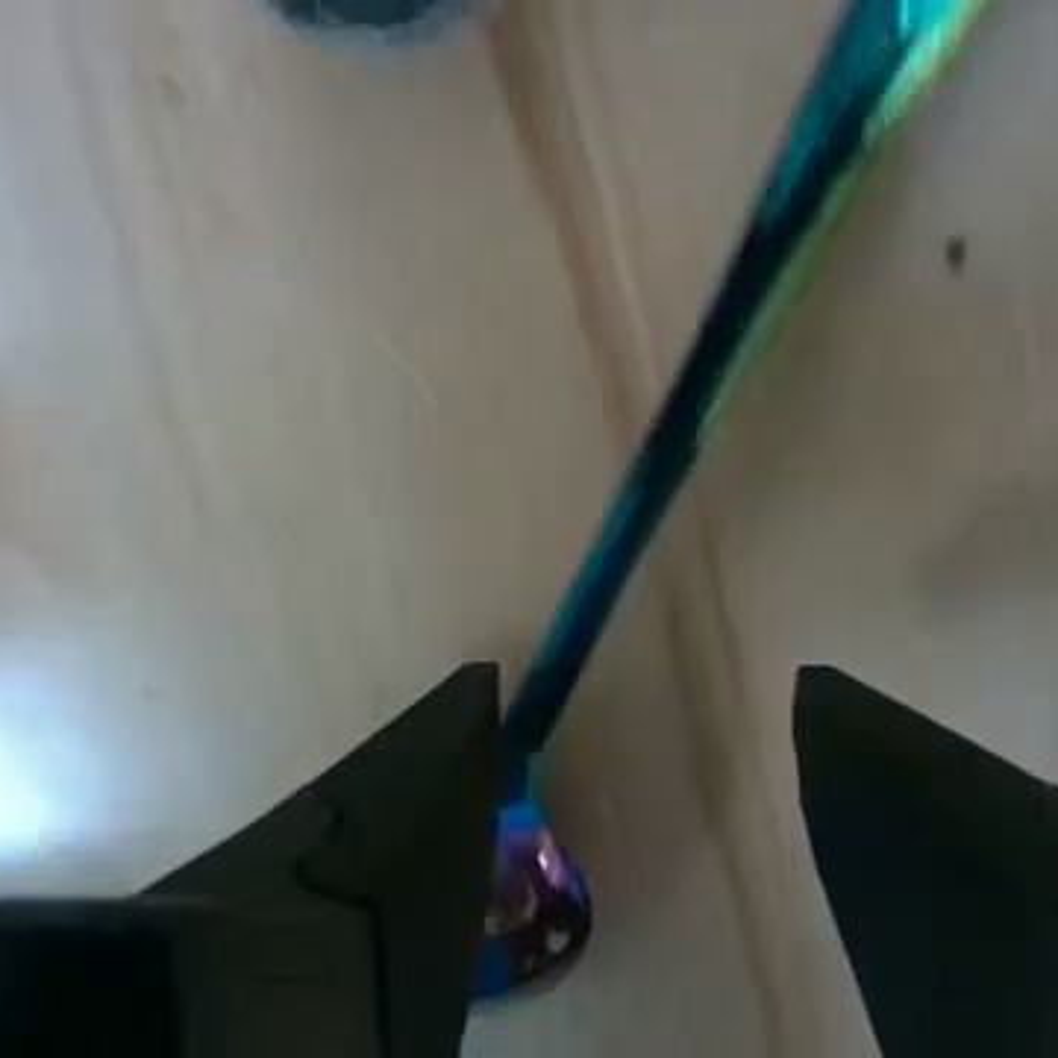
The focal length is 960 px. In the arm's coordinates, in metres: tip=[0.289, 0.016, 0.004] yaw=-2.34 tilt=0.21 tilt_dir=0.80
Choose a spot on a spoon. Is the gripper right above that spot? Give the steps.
Spoon: at (533, 900)
Going straight down, the gripper lands at: (665, 648)
Error right in the picture ≈ -0.015 m
Error up in the picture ≈ -0.036 m
Picture right, in the arm's axes = (cos(yaw), sin(yaw)) = (cos(-2.34), sin(-2.34)) = (-0.696, -0.718)
Picture up, in the arm's axes = (-sin(yaw), cos(yaw)) = (0.718, -0.696)
Move = error right × picture right + error up × picture up = -0.015 × (-0.696, -0.718) + (-0.036) × (0.718, -0.696) = (-0.015, 0.036) m
Goal = tip + move = (0.289, 0.016) + (-0.015, 0.036) = (0.274, 0.052) m
Length of the move = √((-0.015)² + 0.036²) = 0.039 m
Lined up (within 0.02 m)? 0.039 ≥ 0.02, so no
